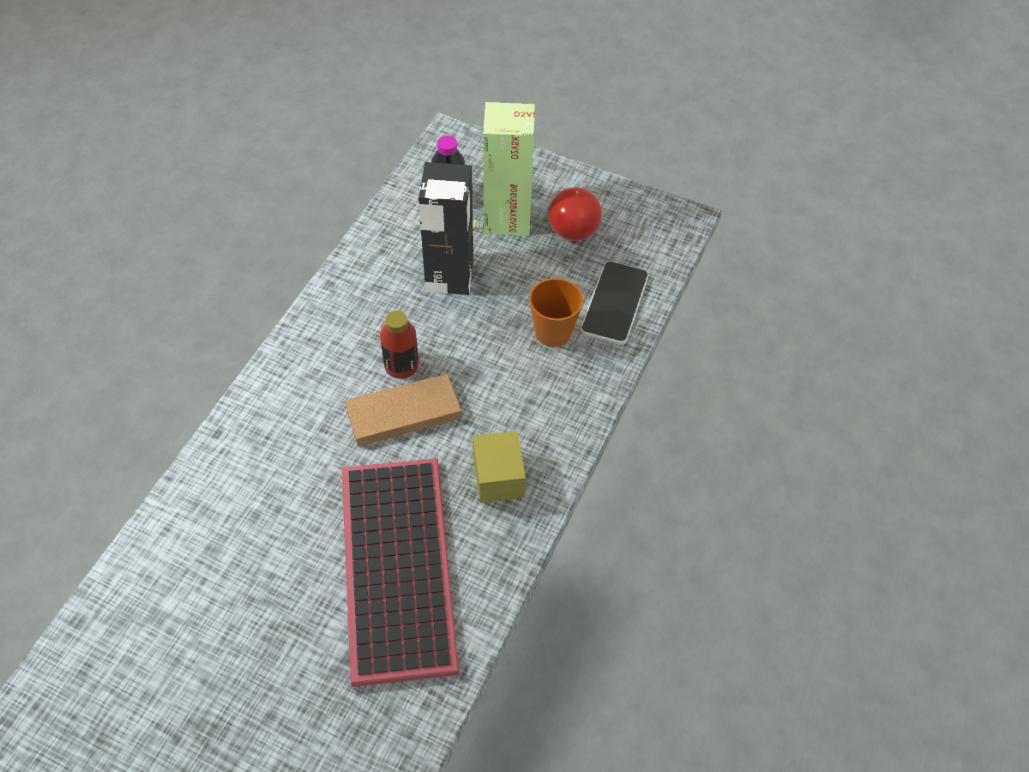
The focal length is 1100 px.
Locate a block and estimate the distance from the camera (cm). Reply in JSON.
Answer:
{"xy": [498, 467], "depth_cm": 144.3}

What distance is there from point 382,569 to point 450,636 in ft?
0.409

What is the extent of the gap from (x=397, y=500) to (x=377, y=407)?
14.8cm

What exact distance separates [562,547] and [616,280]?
2.665ft

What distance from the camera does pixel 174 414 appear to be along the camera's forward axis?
2.488 m

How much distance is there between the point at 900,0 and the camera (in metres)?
3.388

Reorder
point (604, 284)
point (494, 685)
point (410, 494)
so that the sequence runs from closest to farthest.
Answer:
point (410, 494) < point (604, 284) < point (494, 685)

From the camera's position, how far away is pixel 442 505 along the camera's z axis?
4.772ft

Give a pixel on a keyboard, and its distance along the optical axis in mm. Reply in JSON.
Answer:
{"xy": [397, 574], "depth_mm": 1397}

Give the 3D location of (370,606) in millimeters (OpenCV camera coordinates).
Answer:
(-180, 274, 1372)

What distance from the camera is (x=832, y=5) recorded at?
3367 millimetres

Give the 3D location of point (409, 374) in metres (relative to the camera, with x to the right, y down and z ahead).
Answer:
(-0.151, -0.017, 1.581)

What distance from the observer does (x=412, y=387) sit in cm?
155.1

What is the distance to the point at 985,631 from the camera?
7.324 feet

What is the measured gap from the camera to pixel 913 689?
2162 mm

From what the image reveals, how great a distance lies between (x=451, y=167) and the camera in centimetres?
153.9

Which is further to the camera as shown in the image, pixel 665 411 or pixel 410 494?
pixel 665 411

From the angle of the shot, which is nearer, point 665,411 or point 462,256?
point 462,256

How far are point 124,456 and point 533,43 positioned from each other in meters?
1.691
